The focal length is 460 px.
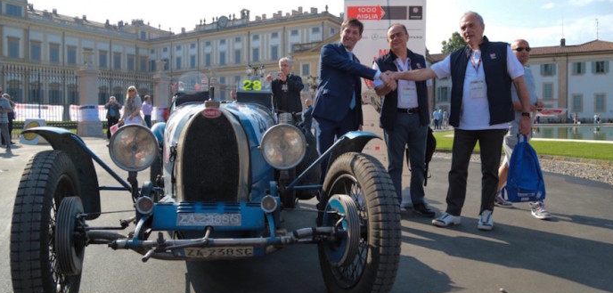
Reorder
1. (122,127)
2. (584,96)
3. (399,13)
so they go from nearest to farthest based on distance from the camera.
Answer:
(122,127)
(399,13)
(584,96)

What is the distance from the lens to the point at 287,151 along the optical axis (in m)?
3.21

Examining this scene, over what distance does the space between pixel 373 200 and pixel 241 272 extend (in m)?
1.35

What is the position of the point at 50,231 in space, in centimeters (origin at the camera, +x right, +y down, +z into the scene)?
(-141, 47, 252)

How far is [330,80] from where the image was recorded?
177 inches

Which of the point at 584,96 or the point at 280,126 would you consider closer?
the point at 280,126

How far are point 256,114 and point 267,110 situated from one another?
30.2 inches

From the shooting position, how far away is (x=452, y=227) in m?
4.66

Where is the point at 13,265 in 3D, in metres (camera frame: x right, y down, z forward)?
(-1.43, 0.59, 2.24)

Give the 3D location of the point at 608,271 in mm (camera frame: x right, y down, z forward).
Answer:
(2247, 929, 3387)

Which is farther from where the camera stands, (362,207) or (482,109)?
(482,109)

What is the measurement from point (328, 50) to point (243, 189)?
1.92 meters

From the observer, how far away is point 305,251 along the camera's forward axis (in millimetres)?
3941

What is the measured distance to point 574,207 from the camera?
5.63 meters

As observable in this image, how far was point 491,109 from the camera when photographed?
4.32m

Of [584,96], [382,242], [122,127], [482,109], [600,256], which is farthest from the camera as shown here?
[584,96]

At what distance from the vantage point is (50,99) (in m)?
57.4

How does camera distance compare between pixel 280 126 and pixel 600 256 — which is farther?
pixel 600 256

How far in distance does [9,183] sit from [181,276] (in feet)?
18.4

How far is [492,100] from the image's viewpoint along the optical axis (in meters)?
4.33

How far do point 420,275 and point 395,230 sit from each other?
1011 millimetres

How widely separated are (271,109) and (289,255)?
1836mm

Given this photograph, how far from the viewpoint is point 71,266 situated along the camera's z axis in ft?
8.12
